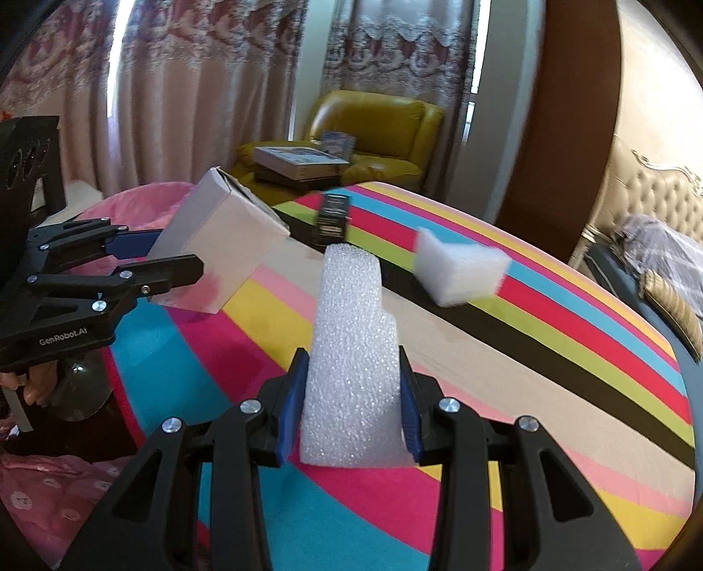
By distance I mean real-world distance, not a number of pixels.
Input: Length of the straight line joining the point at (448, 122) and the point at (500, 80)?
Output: The distance is about 47.9 centimeters.
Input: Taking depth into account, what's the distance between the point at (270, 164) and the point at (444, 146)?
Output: Straight line: 109.7 centimeters.
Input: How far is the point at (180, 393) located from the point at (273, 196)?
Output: 109.0 centimeters
